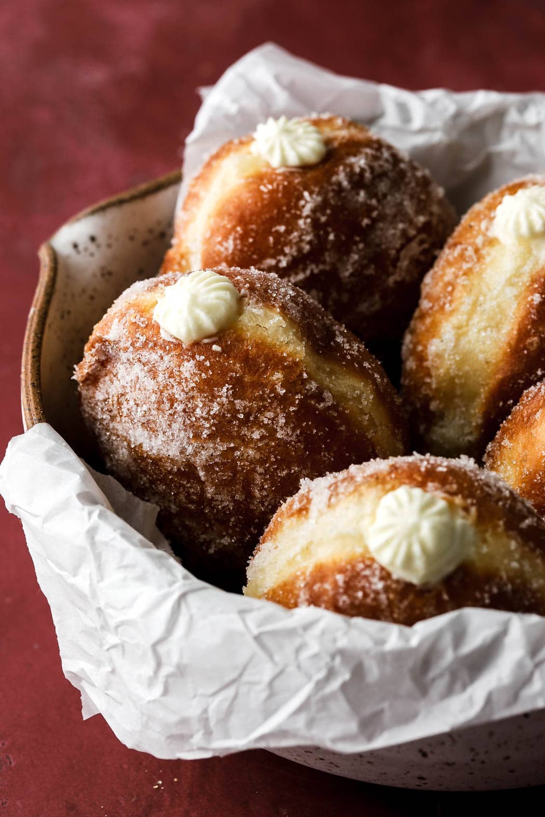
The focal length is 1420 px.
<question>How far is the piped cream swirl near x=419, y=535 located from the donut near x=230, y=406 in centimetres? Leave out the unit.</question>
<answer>6.7</answer>
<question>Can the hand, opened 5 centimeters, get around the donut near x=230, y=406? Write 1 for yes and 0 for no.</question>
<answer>0</answer>
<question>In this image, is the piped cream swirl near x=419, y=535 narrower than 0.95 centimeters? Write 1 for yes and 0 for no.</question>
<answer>0</answer>
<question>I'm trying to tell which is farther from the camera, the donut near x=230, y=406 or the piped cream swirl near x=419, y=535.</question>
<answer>donut</answer>
